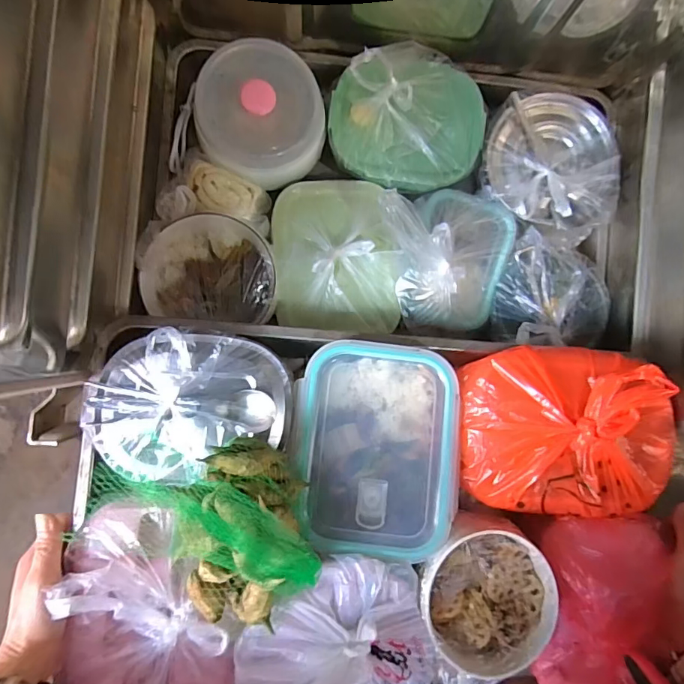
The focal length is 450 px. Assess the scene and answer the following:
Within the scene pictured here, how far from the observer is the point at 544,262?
1.731ft

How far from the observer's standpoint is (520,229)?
21.82 inches

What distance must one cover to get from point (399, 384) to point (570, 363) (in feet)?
0.542

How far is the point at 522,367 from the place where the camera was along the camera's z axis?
426 millimetres

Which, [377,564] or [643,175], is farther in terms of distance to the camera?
[643,175]

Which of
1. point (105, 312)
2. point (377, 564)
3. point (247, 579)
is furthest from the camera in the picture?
point (105, 312)

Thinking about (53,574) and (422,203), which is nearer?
(53,574)

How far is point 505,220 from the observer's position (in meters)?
0.562

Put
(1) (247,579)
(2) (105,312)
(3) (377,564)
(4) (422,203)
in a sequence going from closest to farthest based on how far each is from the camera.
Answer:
(1) (247,579) → (3) (377,564) → (2) (105,312) → (4) (422,203)

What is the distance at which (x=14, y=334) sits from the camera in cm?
30.5

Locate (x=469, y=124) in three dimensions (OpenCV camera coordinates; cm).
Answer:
(15.6, -26.7, 54.7)

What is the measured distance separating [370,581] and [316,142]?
1.544 ft

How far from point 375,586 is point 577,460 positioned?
8.84 inches

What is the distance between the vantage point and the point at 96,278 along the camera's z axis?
437 millimetres

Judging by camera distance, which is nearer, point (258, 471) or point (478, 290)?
point (258, 471)

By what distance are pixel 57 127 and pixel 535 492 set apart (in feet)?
1.719

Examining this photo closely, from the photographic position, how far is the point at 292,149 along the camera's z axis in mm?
528

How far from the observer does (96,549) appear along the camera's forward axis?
0.372 meters

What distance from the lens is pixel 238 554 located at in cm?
33.4

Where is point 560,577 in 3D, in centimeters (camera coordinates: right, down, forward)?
(20.3, 21.8, 41.3)

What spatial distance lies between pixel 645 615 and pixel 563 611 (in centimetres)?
6.6

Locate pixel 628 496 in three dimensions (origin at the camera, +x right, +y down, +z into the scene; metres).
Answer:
(0.274, 0.148, 0.427)

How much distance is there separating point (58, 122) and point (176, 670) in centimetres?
45.9
